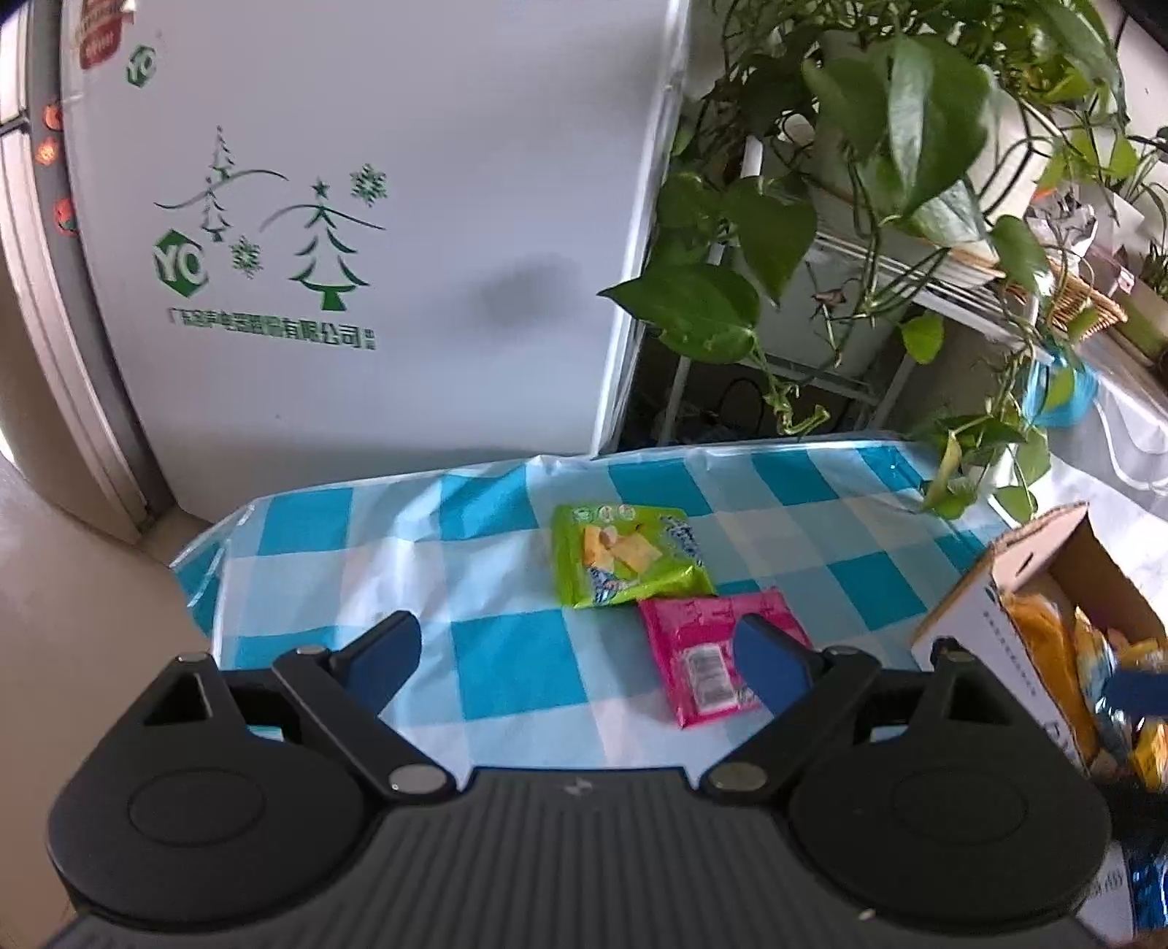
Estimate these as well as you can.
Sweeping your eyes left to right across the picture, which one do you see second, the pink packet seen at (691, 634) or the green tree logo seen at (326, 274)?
The pink packet.
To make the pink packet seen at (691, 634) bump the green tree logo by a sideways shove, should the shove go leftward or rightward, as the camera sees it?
Leftward.
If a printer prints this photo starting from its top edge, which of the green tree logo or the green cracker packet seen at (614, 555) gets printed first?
The green tree logo.
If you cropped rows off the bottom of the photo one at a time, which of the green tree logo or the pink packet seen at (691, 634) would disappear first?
The pink packet.
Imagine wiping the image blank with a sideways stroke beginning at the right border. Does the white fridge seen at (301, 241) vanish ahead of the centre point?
No.
